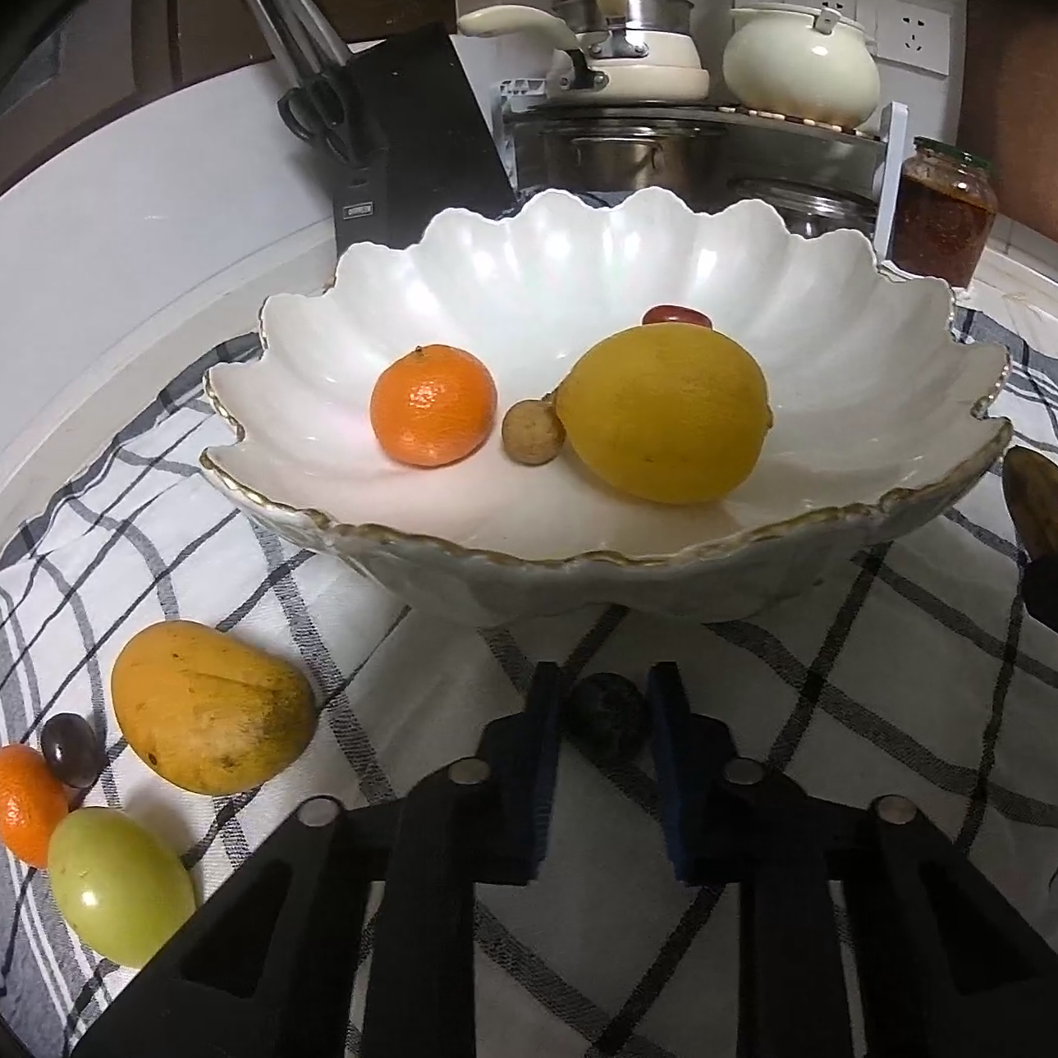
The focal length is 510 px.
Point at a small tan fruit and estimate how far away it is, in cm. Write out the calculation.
Pixel: (530, 432)
Opposite edges: (521, 401), (542, 465)
Size in the image = √((542 − 521)² + (465 − 401)²) = 67 px
True size ≈ 2.3 cm
Distance from the camera = focal length × true size / size in the image = 510 × 2.3 / 67 = 17.5 cm
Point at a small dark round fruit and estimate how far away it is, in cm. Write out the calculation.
Pixel: (609, 717)
Opposite edges: (590, 748), (628, 679)
Size in the image = √((628 − 590)² + (748 − 679)²) = 79 px
True size ≈ 1.9 cm
Distance from the camera = focal length × true size / size in the image = 510 × 1.9 / 79 = 12.3 cm
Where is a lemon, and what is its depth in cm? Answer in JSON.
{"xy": [664, 417], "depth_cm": 12.8}
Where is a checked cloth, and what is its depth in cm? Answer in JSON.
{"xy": [898, 670], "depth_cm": 12.9}
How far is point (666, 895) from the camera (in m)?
0.096
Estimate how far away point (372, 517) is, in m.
0.145
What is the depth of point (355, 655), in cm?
13.7
